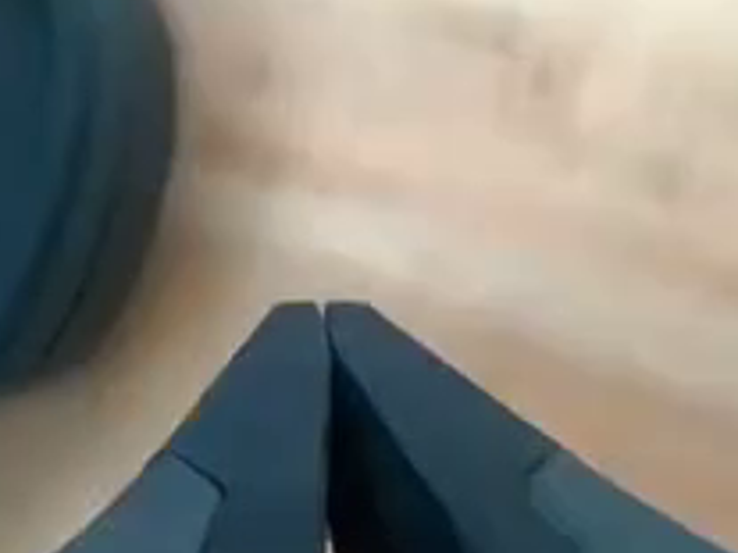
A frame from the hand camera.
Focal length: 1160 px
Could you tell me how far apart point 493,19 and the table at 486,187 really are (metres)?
0.022 m

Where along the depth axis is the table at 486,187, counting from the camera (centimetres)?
15.2 cm

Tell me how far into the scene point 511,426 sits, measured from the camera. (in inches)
3.2 in

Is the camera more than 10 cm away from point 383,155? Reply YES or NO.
YES

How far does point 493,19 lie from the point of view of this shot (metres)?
0.150 m

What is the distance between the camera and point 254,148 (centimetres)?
16.3 cm

